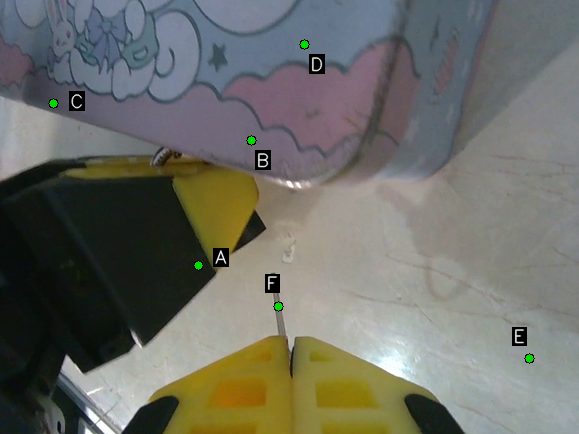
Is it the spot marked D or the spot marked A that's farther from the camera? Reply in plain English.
As for the spot marked D and the spot marked A, the farther away is the spot marked A.
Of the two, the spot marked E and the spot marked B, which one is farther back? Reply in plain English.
Of the spot marked E and the spot marked B, the camera is farther from the spot marked E.
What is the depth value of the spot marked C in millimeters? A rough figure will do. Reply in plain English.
From where the picture was taken, the spot marked C is about 111 mm away.
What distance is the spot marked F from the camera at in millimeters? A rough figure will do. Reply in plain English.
Seen from the camera, the spot marked F lies at a depth of 166 mm.
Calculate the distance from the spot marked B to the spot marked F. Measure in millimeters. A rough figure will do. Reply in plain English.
A straight line from the spot marked B to the spot marked F would be 110 mm long.
